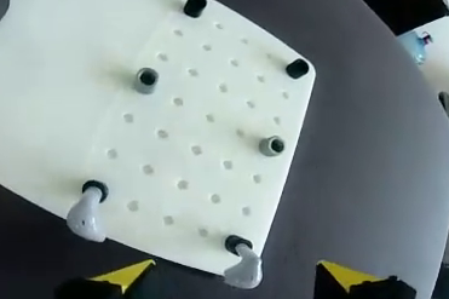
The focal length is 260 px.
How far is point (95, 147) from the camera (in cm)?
11.2
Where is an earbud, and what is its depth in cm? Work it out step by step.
Position in the image: (242, 270)
Edges: (234, 264), (262, 277)
Span in pixels = sqrt((262 - 234)^2 + (277 - 264)^2) = 31 px
Physical span: about 1.4 cm
Distance = focal length * physical span / span in pixels = 260 * 1.4 / 31 = 11.7 cm
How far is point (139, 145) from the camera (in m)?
0.123
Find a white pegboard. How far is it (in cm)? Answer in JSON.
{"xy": [53, 27], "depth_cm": 9.8}
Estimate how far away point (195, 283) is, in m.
0.139
